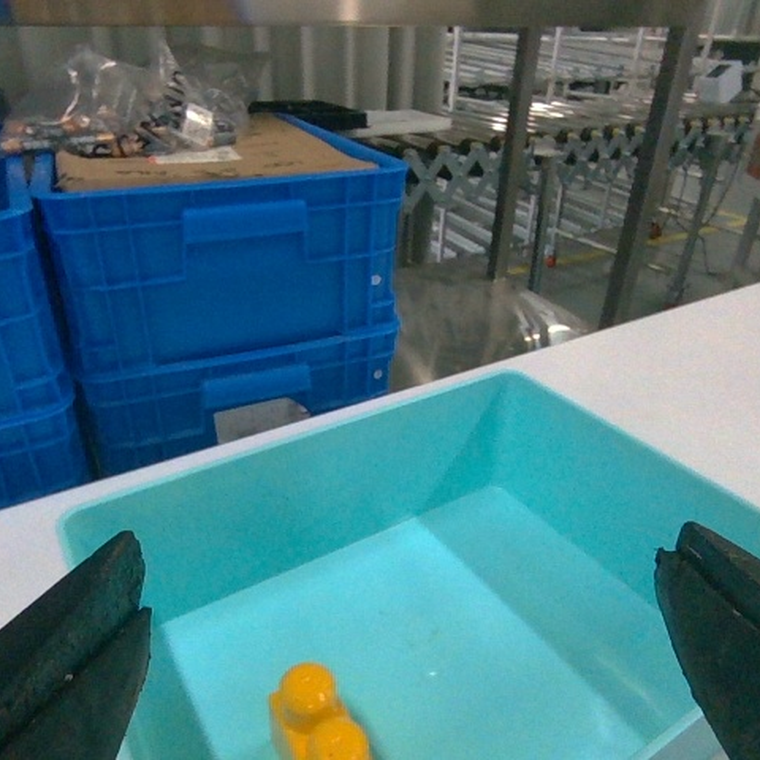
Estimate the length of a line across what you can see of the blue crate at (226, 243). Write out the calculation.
Physical size: about 29.9 cm
Opposite edges: (57, 268), (395, 220)
Size in the image = sqrt((395 - 57)^2 + (268 - 220)^2) = 341 px
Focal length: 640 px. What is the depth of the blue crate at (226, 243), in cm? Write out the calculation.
Depth = focal length * physical size / size in the image = 640 * 29.9 / 341 = 56.1 cm
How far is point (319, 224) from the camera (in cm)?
56.5
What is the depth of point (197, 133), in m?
0.695
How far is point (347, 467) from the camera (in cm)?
41.2
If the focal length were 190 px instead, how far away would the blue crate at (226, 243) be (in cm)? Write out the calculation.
Depth = focal length * physical size / size in the image = 190 * 29.9 / 341 = 16.7 cm
